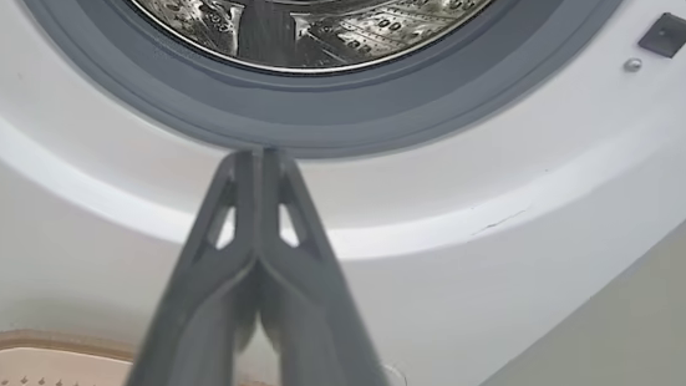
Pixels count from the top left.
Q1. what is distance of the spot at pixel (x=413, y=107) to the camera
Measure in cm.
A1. 38.7

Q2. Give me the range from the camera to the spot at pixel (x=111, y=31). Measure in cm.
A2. 35.0

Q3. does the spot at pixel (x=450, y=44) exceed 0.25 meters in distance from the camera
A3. Yes

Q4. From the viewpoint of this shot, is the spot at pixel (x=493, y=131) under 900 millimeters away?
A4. Yes

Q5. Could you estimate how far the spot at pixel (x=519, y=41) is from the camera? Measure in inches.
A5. 14.1

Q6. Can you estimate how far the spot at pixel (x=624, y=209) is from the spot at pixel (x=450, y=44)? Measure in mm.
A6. 155

